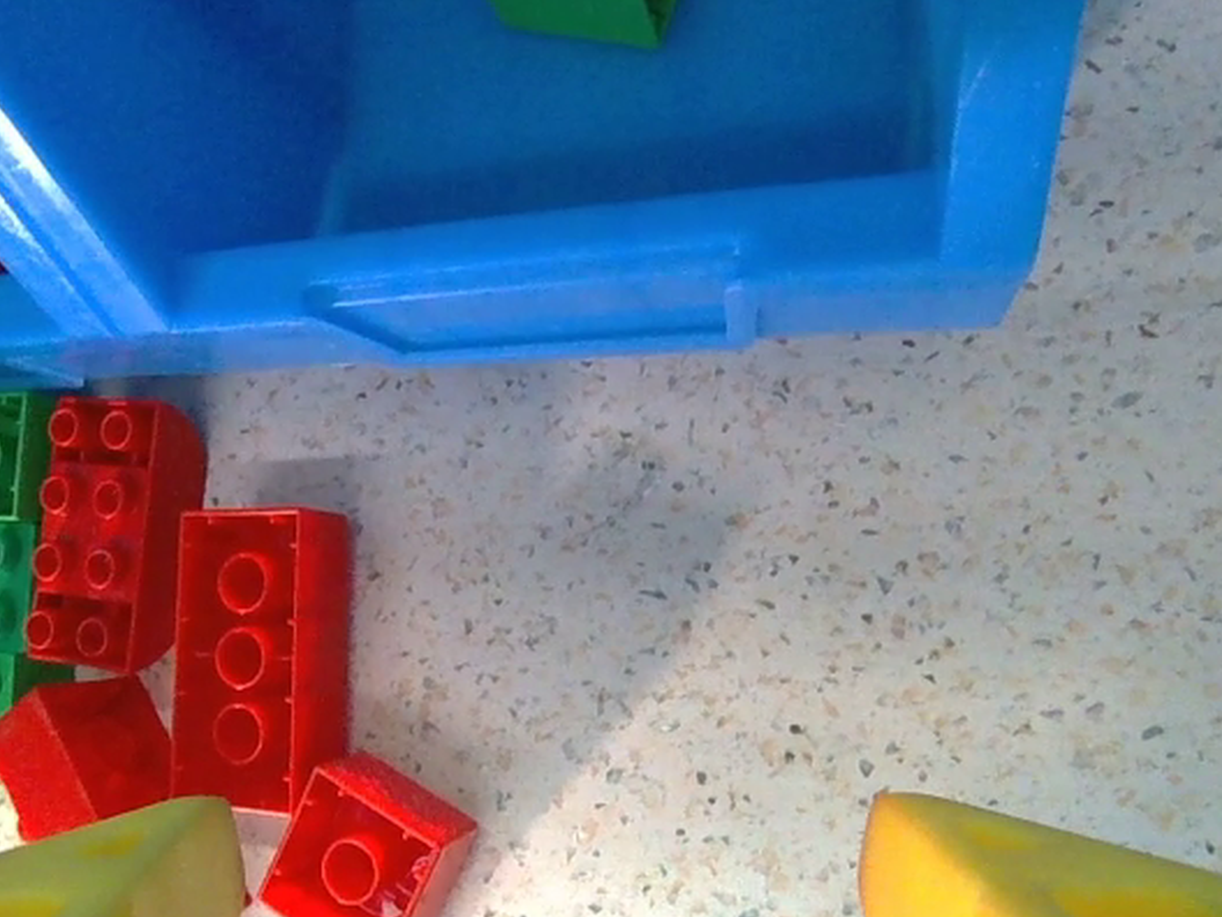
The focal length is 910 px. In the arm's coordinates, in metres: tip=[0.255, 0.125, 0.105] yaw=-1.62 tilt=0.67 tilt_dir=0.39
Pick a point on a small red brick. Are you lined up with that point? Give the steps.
Small red brick: at (366, 862)
Going straight down, the gripper lands at: (698, 738)
Error right in the image ≈ -0.063 m
Error up in the image ≈ -0.024 m
Image right, in the arm's axes = (cos(yaw), sin(yaw)) = (cos(-1.62), sin(-1.62)) = (-0.049, -0.999)
Image up, in the arm's axes = (-sin(yaw), cos(yaw)) = (0.999, -0.049)
Move = error right * image right + error up * image up = -0.063 * (-0.049, -0.999) + (-0.024) * (0.999, -0.049) = (-0.021, 0.064) m
Target = tip + move = (0.255, 0.125) + (-0.021, 0.064) = (0.234, 0.189) m
Distance to move = sqrt((-0.021)^2 + 0.064^2) = 0.067 m
Lined up (within 0.02 m)? 0.067 >= 0.02, so no
